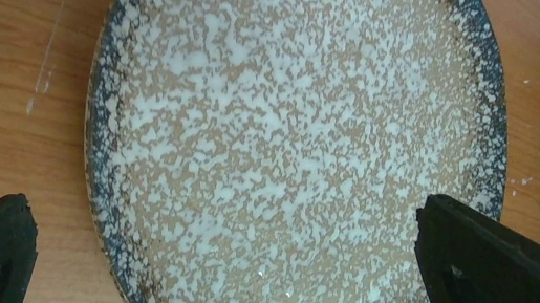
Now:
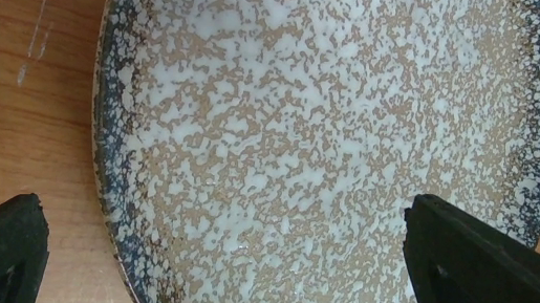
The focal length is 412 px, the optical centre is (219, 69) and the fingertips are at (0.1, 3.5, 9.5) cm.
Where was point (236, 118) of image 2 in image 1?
[205, 140]
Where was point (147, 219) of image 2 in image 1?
[129, 222]
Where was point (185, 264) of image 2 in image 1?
[162, 262]
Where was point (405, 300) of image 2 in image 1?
out of view
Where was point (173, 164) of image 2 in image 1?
[152, 177]
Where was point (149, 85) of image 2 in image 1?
[131, 112]
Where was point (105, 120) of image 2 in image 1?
[94, 139]
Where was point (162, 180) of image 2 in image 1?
[142, 191]
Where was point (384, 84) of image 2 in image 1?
[337, 110]
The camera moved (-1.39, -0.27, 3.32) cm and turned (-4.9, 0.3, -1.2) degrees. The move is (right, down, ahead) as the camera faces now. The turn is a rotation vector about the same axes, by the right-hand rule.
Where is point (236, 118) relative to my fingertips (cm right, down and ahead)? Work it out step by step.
Match in image 1: (205, 140)
Lens distortion: small
Corrected for the turn = (205, 140) rotated by (4.9, -0.3, 1.2) degrees = (202, 104)
Parallax in x = 202 - 236 = -34 px
Pixels from centre = 202 - 219 = -17 px
Depth = (focal length * move right - pixels from centre * move ahead) / parallax = (412 * (-1.39) - (-17) * 3.32) / (-34) = (-572.68 - (-56.44)) / (-34) = -516.24 / (-34) = 15.2 cm
Right of the camera = (x - centre x) * depth / focal length = (236 - 219) * 15.2 / 412 = 0.6 cm
Down from the camera = (y - centre y) * depth / focal length = (118 - 69) * 15.2 / 412 = 1.8 cm
Offset = (right, down, depth) - fingertips = (0.6, 1.8, 15.2) - (0.1, 3.5, 9.5) = (0.5, -1.7, 5.7) cm
Between the fingers? no
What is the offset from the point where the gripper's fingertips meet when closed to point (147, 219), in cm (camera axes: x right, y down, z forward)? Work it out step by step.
Match in image 1: (129, 222)
Lens distortion: small
Corrected for the turn = (129, 222) rotated by (4.9, -0.3, 1.2) degrees = (126, 181)
Parallax in y = 181 - 219 = -38 px
Pixels from centre = 181 - 69 = 112 px
Depth = (focal length * move down - pixels from centre * move ahead) / parallax = (412 * (-0.27) - 112 * 3.32) / (-38) = (-111.24 - 371.84) / (-38) = -483.08 / (-38) = 12.7 cm
Right of the camera = (x - centre x) * depth / focal length = (147 - 219) * 12.7 / 412 = -2.2 cm
Down from the camera = (y - centre y) * depth / focal length = (219 - 69) * 12.7 / 412 = 4.6 cm
Offset = (right, down, depth) - fingertips = (-2.2, 4.6, 12.7) - (0.1, 3.5, 9.5) = (-2.3, 1.1, 3.2) cm
Between the fingers? no
